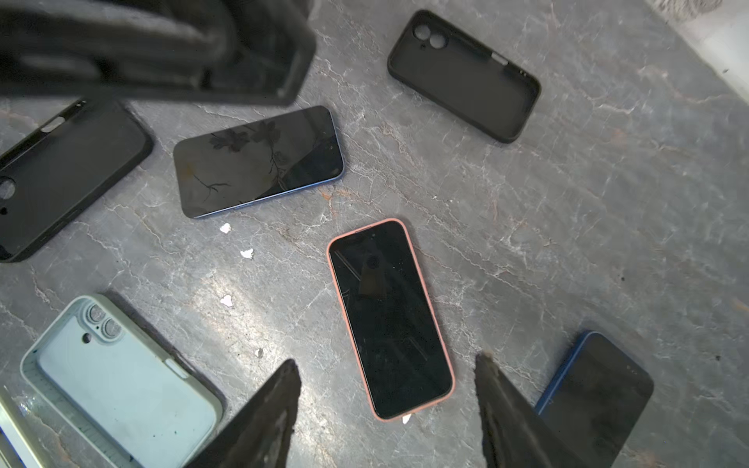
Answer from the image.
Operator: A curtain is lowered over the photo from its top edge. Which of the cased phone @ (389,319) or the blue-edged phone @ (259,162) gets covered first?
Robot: the blue-edged phone
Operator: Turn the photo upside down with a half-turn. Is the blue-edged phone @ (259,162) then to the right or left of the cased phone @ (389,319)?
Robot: right
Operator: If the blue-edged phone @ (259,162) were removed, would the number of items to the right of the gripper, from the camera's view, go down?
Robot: no
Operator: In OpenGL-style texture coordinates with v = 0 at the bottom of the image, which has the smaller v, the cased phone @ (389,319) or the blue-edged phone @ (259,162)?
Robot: the cased phone
